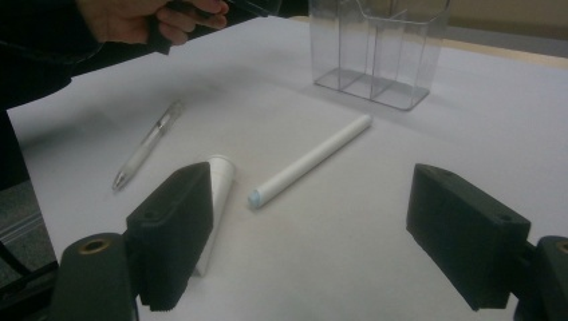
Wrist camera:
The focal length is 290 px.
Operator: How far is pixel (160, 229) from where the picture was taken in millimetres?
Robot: 64 mm
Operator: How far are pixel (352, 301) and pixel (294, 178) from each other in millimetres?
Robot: 99 mm
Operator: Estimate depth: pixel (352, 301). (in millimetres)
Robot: 158 mm
